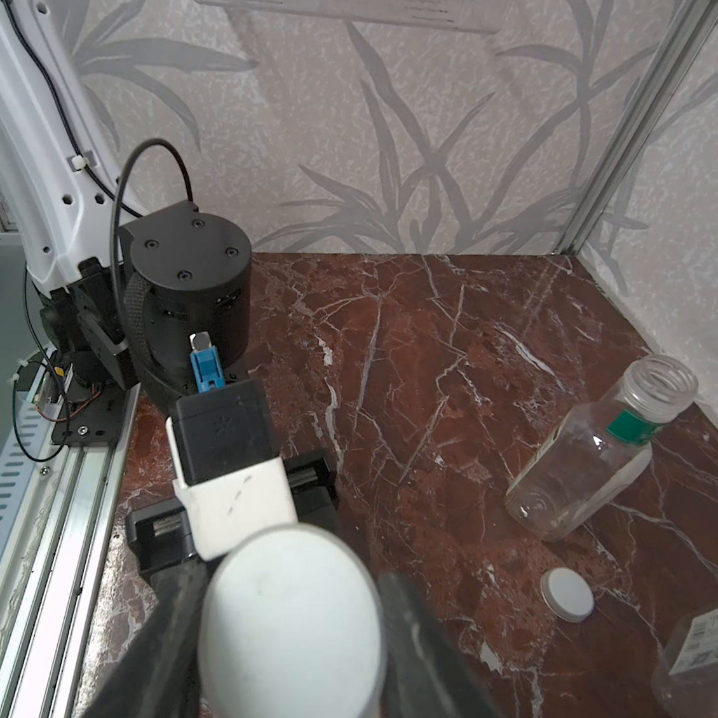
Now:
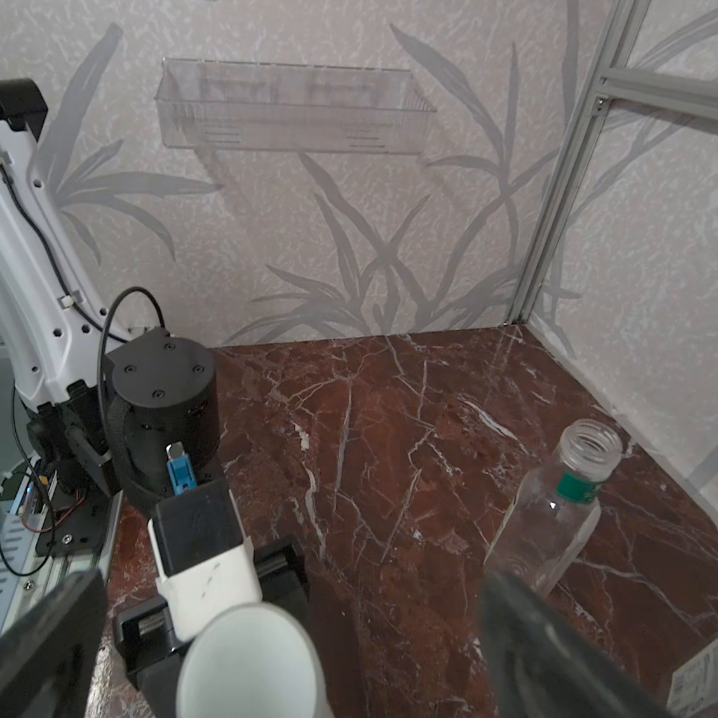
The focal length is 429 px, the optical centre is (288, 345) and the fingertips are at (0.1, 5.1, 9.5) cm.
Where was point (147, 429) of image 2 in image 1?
[169, 316]
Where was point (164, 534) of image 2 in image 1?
[185, 437]
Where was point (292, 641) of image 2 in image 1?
[349, 576]
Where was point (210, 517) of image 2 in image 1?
[241, 422]
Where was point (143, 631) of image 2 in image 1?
[158, 532]
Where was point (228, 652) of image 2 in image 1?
[271, 579]
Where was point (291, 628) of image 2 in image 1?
[347, 560]
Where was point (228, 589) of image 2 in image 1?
[261, 507]
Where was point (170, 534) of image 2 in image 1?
[193, 437]
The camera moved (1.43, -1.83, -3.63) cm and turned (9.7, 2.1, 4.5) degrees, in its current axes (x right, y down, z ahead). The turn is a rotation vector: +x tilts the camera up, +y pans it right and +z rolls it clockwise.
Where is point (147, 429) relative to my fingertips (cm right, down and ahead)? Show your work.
In image 1: (169, 316)
Lens distortion: small, but non-square pixels can throw off triangulation
Depth by eye ≈ 23.2 cm
Right of the camera ≈ -7.6 cm
Down from the camera ≈ 4.2 cm
From the fingertips = (right, down, depth) − fingertips = (-7.6, 4.2, 23.2) − (0.1, 5.1, 9.5) = (-7.7, -0.9, 13.7) cm
If I closed now, would that point be between the fingertips? no
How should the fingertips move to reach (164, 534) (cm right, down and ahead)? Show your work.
In image 1: (185, 437)
Lens distortion: small, but non-square pixels can throw off triangulation
Depth by eye ≈ 15.9 cm
Right of the camera ≈ -4.6 cm
Down from the camera ≈ 6.5 cm
From the fingertips = (right, down, depth) − fingertips = (-4.6, 6.5, 15.9) − (0.1, 5.1, 9.5) = (-4.7, 1.4, 6.4) cm
If I closed now, would that point be between the fingertips? no
